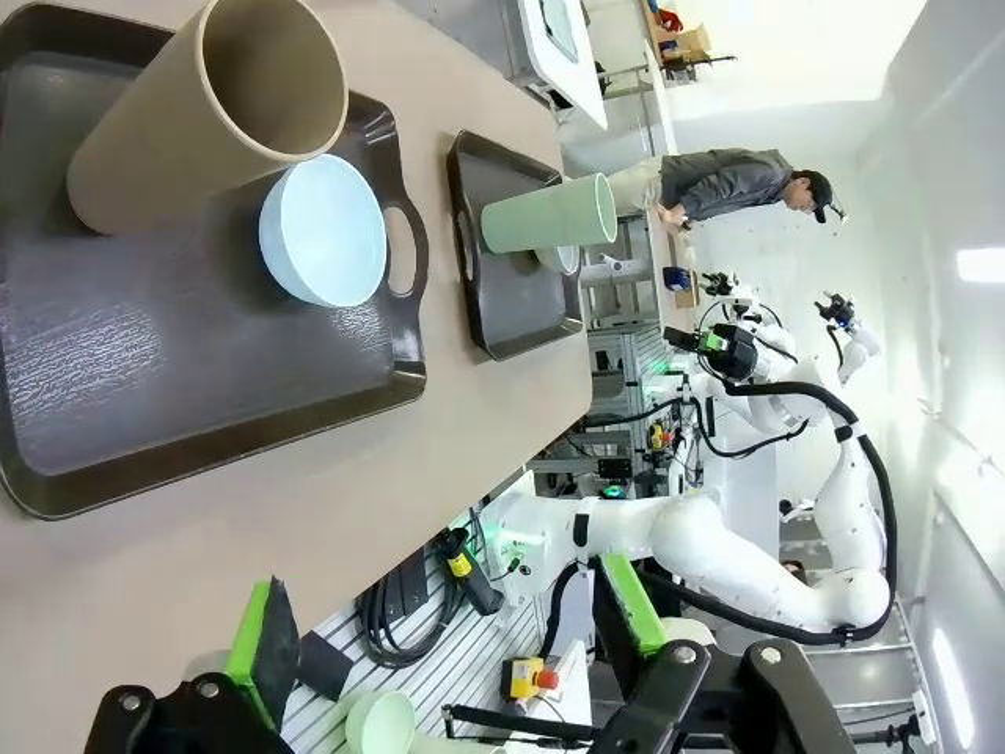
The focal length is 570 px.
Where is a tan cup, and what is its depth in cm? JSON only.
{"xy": [242, 98], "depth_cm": 25.5}
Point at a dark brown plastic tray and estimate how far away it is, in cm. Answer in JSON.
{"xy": [159, 362], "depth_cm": 31.3}
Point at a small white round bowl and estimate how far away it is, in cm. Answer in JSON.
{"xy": [322, 234], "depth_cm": 38.2}
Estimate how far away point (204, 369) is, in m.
0.34
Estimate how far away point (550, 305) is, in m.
0.92
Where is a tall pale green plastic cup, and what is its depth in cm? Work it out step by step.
Position in the image: (570, 212)
Edge pixels: (545, 189), (551, 247)
Size in the image = √((551 − 545)² + (247 − 189)²) = 58 px
Real size ≈ 7.2 cm
Distance = focal length × real size / size in the image = 570 × 7.2 / 58 = 70.8 cm
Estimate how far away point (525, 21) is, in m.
1.01
